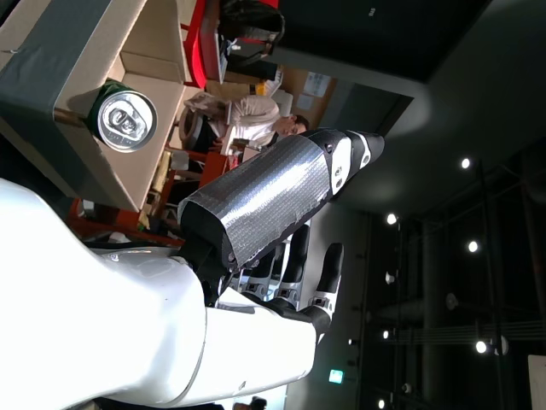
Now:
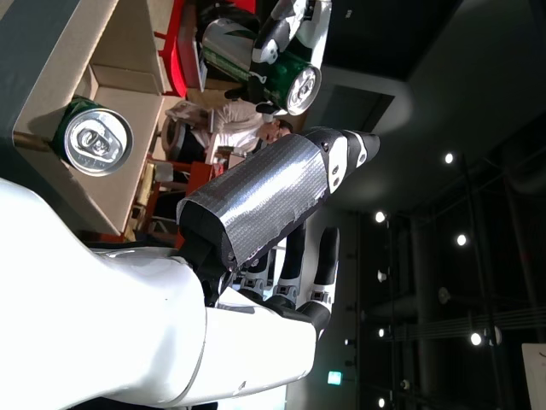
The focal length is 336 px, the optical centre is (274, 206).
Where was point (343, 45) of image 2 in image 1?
[364, 44]
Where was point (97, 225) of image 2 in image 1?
[118, 201]
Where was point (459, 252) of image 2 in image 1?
[470, 259]
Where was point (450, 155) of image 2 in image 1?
[466, 160]
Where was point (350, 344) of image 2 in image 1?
[353, 344]
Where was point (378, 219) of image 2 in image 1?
[389, 221]
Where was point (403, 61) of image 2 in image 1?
[424, 62]
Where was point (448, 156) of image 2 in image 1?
[464, 161]
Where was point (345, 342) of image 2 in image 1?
[349, 341]
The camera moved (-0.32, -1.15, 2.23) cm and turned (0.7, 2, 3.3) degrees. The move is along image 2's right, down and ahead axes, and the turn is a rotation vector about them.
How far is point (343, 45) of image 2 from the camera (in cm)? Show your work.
Same point in image 1: (364, 44)
Lens distortion: small
With the camera's turn undone = (364, 44) rotated by (-0.7, -2, -3.3) degrees = (342, 46)
Parallax in x = 342 - 343 = -1 px, too small to triangulate
Depth by eye ≈ 340.5 cm
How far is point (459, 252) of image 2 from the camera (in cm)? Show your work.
Same point in image 1: (470, 259)
Lens distortion: small
With the camera's turn undone = (470, 259) rotated by (-0.7, -2, -3.3) degrees = (458, 251)
Parallax in x = 458 - 459 = -1 px, too small to triangulate
Depth by eye ≈ 470.8 cm
